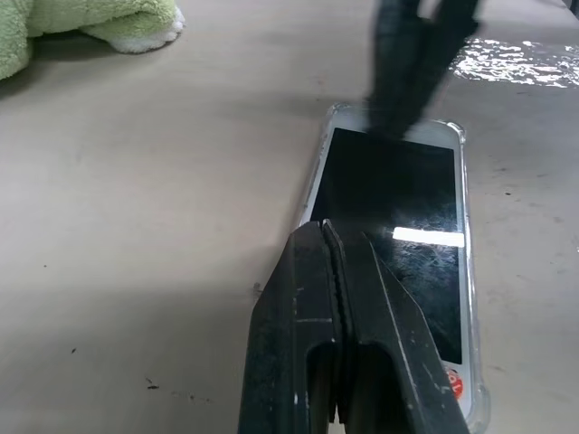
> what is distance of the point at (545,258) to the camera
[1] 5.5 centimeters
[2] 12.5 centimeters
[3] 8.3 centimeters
2
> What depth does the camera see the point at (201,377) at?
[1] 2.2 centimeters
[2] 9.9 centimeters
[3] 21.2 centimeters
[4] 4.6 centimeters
2
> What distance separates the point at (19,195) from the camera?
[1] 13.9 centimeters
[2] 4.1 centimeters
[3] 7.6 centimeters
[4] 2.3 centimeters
1
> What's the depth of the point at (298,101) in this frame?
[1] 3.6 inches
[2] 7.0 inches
2
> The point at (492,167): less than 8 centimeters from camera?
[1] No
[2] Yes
1
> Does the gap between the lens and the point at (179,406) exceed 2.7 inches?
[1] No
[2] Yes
2
